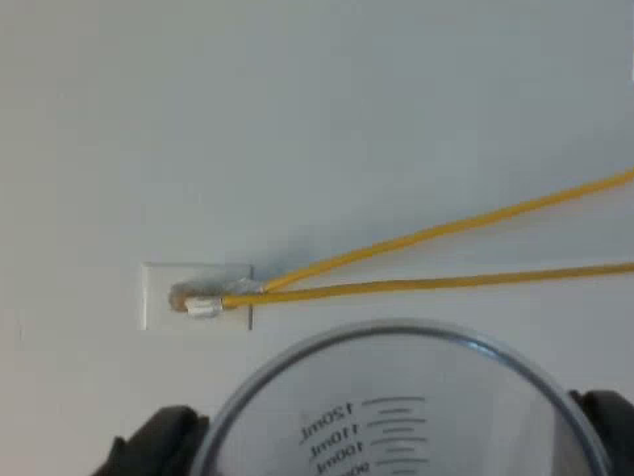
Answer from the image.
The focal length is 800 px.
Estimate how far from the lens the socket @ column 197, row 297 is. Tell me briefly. The socket @ column 197, row 297 is at a depth of 34 inches.
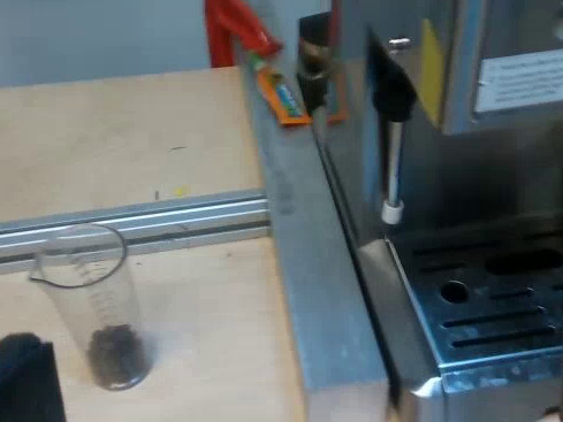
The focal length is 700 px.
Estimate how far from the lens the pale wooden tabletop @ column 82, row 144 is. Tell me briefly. The pale wooden tabletop @ column 82, row 144 is at a depth of 27 inches.
